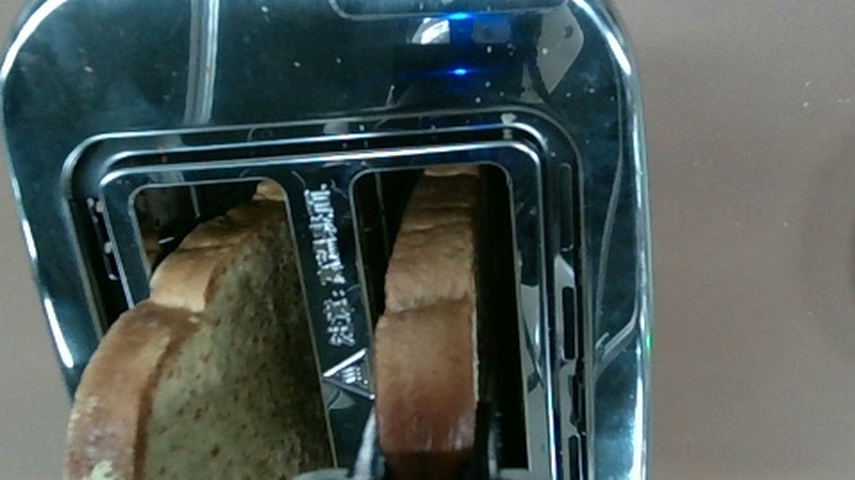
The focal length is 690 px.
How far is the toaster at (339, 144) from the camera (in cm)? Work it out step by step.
True span ≈ 14.7 cm
Edge pixels: (0, 89), (647, 194)
Span in the image = √((647 - 0)² + (194 - 89)²) = 655 px
Distance from the camera = focal length × true span / span in the image = 690 × 14.7 / 655 = 15.5 cm
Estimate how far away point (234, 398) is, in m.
0.166
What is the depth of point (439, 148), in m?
0.153
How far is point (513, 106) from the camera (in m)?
0.150
